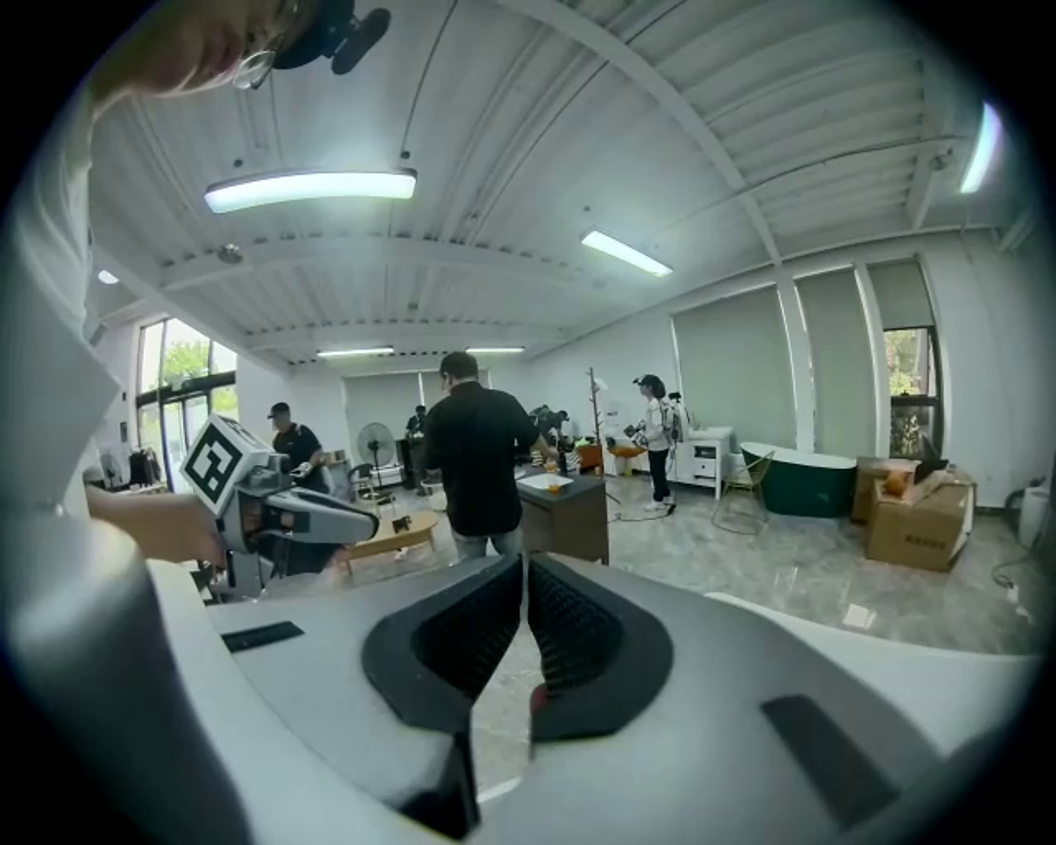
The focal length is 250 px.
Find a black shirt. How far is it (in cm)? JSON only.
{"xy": [476, 453], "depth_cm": 108.8}
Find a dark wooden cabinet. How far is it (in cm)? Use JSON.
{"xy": [570, 514], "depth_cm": 148.4}
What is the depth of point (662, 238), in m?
2.05
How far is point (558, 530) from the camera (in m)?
1.44
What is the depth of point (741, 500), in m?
2.39
